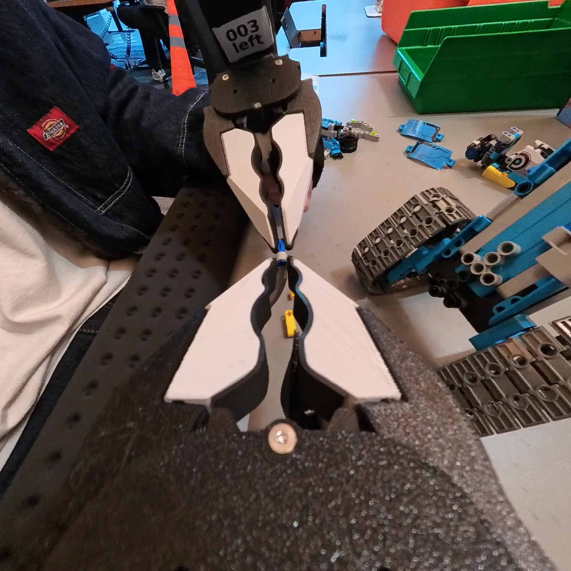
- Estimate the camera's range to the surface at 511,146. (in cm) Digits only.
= 30.1
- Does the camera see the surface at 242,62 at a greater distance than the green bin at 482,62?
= No
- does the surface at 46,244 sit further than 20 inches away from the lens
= No
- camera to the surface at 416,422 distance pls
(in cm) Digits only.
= 5.8
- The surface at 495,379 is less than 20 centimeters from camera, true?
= Yes
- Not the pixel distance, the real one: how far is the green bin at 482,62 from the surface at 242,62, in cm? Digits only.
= 41.3
